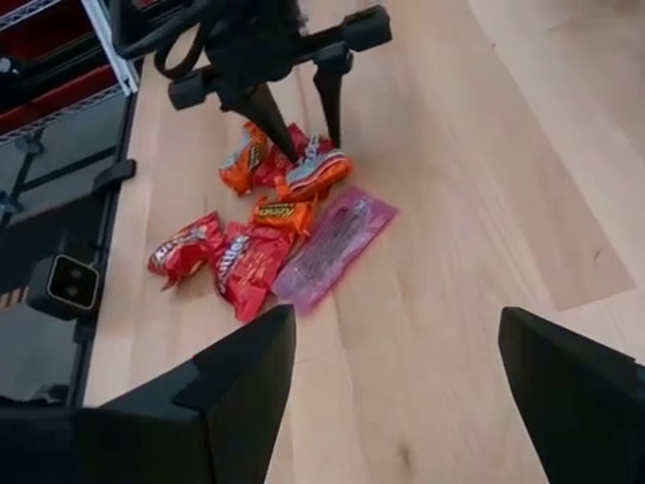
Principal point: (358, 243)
How would the fingertips need to move, in cm along the camera axes x right, y down, z forward, to reach the orange-wrapped candy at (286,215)? Give x, y, z. (-7.1, -4.2, 24.7)
The red candy packet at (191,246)'s position minus the fingertip position, in camera axes x right, y down, z forward, units of cm: what is it? (-15.6, -1.7, 26.3)
